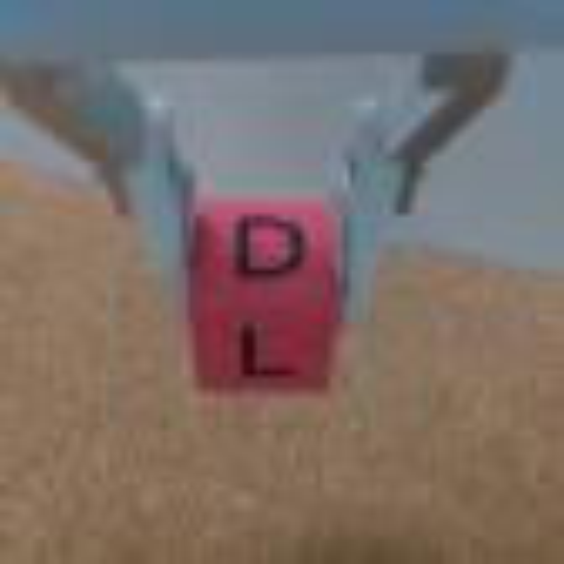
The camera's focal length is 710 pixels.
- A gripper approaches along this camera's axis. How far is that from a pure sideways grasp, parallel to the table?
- roughly 43 deg
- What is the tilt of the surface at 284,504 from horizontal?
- roughly 0 deg
